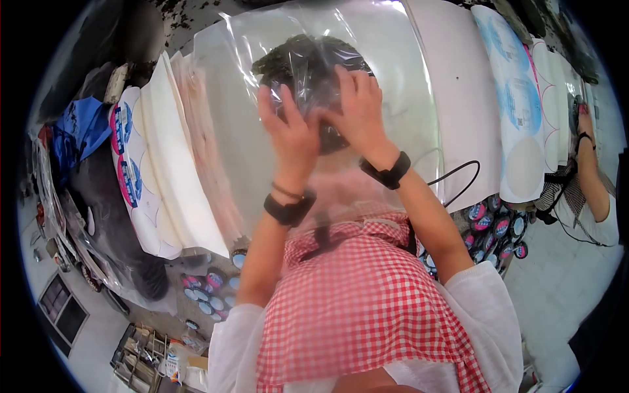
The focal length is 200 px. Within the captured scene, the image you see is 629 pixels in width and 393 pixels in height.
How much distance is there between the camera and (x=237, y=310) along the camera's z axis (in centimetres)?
24.0

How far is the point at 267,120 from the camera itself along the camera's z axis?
0.803ft

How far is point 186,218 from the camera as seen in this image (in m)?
0.392

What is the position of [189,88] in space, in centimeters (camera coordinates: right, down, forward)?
(-25.3, -20.9, 27.2)

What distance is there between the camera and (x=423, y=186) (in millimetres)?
287

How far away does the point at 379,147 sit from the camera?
27.0 cm

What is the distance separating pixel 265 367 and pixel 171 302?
64.7cm

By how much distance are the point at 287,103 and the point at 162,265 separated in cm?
70.4

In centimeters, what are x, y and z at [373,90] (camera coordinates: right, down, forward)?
(7.3, -16.1, 26.0)

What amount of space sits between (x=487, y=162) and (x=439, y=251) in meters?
0.271

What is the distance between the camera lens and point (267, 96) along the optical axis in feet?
0.791

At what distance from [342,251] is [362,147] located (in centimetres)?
14.5

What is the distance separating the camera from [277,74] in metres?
0.248

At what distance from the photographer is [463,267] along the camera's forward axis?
241 millimetres

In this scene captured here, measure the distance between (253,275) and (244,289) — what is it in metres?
0.031

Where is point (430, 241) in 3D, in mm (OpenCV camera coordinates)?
(166, 65, 281)

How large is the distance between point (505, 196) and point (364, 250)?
44.4 centimetres

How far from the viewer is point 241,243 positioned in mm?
427
